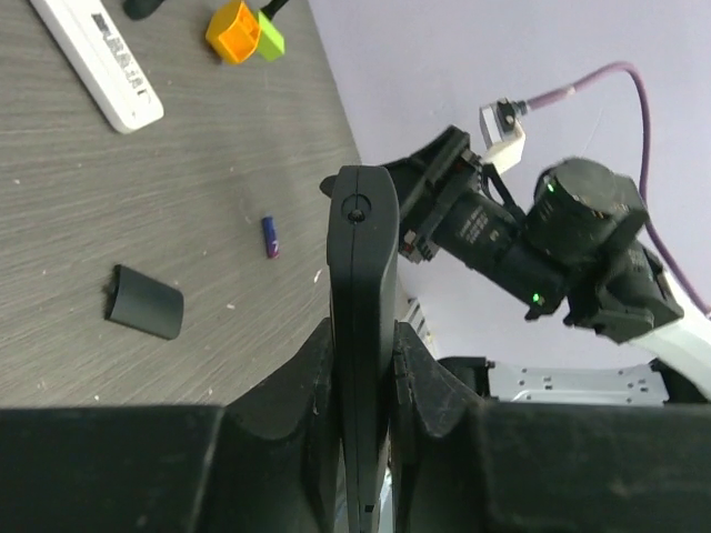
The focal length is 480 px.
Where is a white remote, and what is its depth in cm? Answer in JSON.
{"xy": [78, 21], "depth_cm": 30.8}
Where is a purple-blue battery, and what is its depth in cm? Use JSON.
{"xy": [271, 239], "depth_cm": 48.4}
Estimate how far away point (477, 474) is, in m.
0.035
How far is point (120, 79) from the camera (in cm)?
32.7
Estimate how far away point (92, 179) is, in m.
0.313
